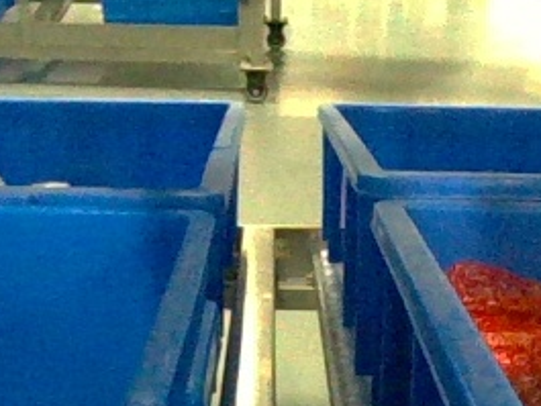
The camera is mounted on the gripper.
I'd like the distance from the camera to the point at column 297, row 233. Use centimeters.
Roughly 101.9 centimeters

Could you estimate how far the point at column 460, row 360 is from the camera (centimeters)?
Roughly 28.6 centimeters

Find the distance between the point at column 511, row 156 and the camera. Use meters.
Roughly 0.964 meters

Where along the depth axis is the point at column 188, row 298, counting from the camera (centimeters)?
Roughly 36.3 centimeters

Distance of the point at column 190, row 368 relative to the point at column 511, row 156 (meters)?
Roughly 0.716 meters

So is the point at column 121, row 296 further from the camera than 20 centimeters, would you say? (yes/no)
Yes

